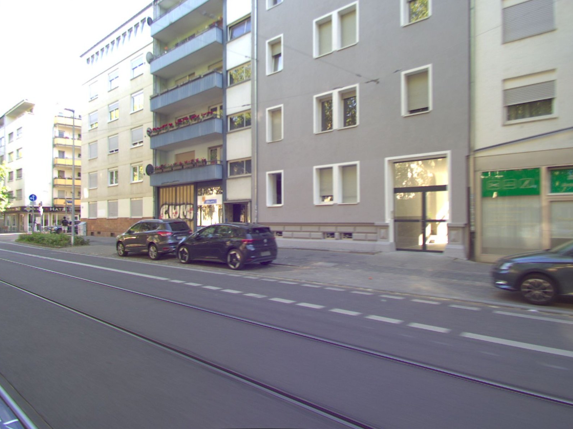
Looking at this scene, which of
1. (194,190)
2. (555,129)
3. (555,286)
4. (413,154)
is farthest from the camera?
(194,190)

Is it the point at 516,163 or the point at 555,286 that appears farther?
the point at 516,163

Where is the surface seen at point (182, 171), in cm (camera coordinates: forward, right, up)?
(2293, -680, 274)

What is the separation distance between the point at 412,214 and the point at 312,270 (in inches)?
287

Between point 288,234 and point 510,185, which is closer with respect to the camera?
point 510,185

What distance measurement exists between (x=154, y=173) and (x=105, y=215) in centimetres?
945

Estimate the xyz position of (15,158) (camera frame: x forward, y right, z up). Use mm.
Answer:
(47847, -37975, 7600)

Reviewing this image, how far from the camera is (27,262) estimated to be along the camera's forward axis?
13.6 meters

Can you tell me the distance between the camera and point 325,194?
17084 millimetres

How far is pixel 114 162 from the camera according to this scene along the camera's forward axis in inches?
1176

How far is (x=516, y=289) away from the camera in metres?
7.22

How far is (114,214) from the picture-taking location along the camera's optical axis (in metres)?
29.9

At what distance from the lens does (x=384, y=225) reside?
1492 centimetres

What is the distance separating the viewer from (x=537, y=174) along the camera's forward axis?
1213cm

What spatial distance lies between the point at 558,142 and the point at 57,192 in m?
54.7

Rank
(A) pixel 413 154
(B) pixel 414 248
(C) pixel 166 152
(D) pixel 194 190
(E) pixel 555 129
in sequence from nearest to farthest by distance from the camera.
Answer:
(E) pixel 555 129 → (A) pixel 413 154 → (B) pixel 414 248 → (D) pixel 194 190 → (C) pixel 166 152

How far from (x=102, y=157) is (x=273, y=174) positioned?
20663 mm

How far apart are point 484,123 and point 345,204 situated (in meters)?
6.11

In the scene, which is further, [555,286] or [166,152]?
[166,152]

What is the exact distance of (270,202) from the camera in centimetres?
1904

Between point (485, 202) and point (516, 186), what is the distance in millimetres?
1057

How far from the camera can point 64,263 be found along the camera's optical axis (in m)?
13.7

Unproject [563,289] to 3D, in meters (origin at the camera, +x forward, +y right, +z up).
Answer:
(6.78, 4.99, -1.32)
